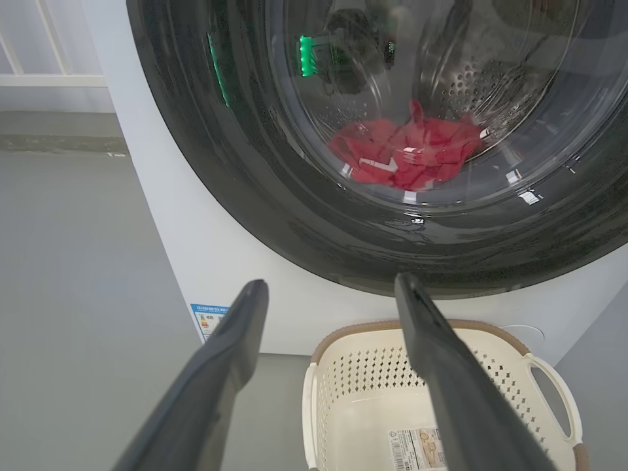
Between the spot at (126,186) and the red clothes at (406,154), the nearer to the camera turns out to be the red clothes at (406,154).
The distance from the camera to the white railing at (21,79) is 927 millimeters.
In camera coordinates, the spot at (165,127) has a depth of 284 millimeters.
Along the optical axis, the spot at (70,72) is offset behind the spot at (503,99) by 617 millimeters.
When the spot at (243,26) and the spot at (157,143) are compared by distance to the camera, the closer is the spot at (243,26).
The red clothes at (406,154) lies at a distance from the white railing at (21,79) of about 1162 millimeters.
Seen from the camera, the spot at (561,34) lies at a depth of 240 millimeters.
